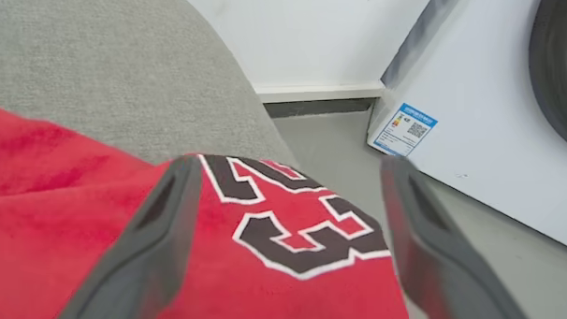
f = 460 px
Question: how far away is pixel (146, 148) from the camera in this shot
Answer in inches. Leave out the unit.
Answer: 9.5

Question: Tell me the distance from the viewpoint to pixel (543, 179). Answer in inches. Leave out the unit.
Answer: 33.2

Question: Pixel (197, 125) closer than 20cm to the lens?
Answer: Nope

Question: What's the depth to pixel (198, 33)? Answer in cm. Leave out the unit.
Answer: 35.3

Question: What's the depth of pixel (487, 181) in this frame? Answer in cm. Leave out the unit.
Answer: 89.0

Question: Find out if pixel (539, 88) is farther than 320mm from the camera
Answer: Yep

